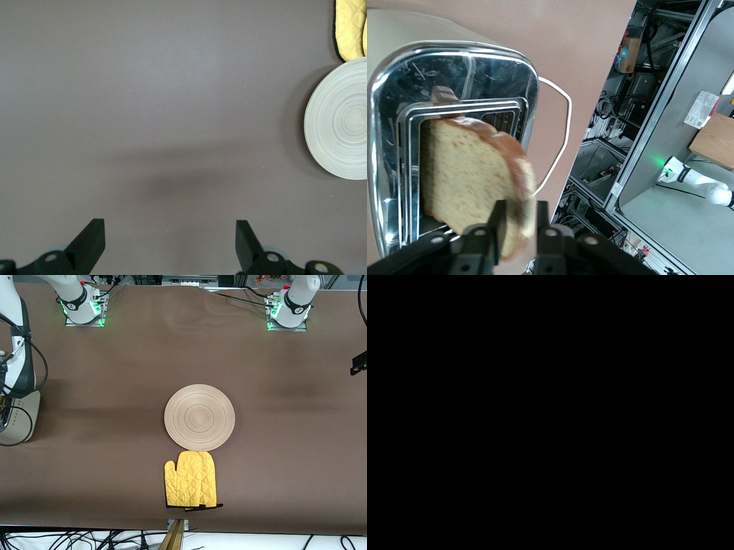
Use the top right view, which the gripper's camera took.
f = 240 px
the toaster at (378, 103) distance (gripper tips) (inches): 4.8
